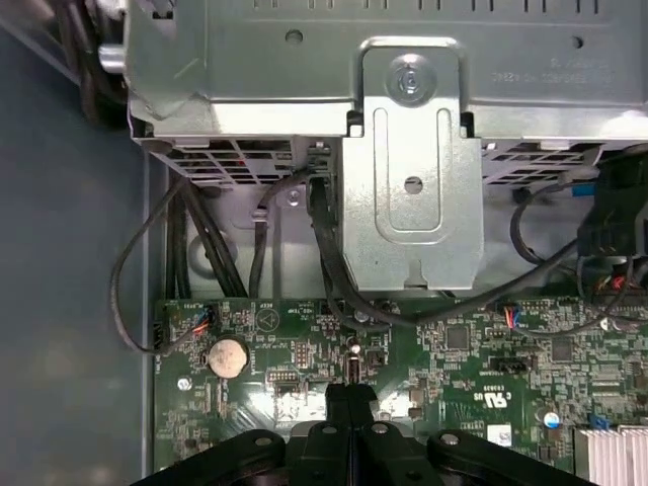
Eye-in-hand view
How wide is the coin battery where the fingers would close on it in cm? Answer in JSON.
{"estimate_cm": 2.0}
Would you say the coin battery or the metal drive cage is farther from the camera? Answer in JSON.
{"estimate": "coin battery"}
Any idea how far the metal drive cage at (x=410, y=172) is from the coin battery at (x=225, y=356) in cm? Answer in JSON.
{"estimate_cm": 13.4}
